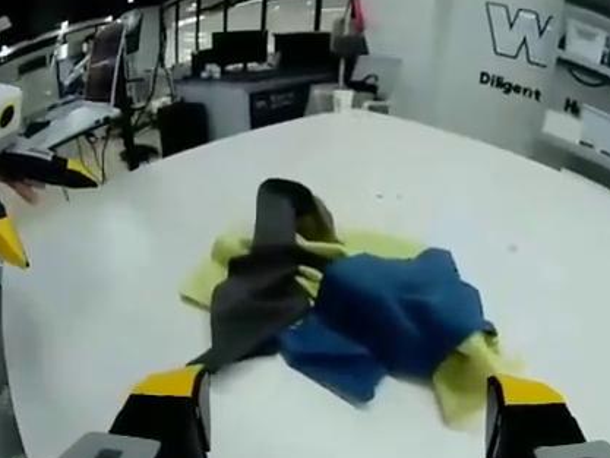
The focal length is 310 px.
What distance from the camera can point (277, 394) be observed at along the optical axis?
222 mm

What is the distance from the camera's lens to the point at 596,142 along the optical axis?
1.286m

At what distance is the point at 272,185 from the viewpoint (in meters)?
0.369

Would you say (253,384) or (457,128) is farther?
(457,128)

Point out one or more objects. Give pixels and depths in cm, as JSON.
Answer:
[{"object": "yellow-green template", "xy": [465, 369], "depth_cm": 19.3}, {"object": "crumpled garment", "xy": [334, 300], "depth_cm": 26.3}]

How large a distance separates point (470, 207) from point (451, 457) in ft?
1.370

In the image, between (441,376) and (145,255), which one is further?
(145,255)

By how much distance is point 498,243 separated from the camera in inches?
15.20

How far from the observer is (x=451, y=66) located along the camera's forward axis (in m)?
2.107

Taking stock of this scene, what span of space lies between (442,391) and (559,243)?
1.212 ft

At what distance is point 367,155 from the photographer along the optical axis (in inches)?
26.25

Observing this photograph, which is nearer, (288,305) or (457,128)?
(288,305)

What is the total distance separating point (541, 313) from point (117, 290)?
496mm

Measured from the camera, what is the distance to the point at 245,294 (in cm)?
28.4

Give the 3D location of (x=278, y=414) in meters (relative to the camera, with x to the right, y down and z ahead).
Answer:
(-0.024, 0.141, 0.207)

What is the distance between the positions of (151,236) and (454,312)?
1.284 ft

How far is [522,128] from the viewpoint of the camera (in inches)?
75.07

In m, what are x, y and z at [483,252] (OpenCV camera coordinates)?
(0.240, 0.032, 0.370)
